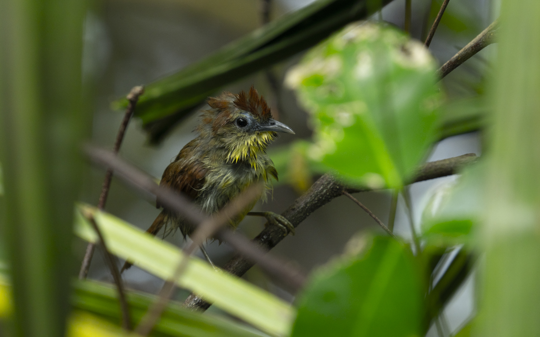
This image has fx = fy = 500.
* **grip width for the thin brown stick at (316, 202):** 1 centimetre
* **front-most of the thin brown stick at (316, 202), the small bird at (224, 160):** the thin brown stick
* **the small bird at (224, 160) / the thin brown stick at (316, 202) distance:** 9 centimetres
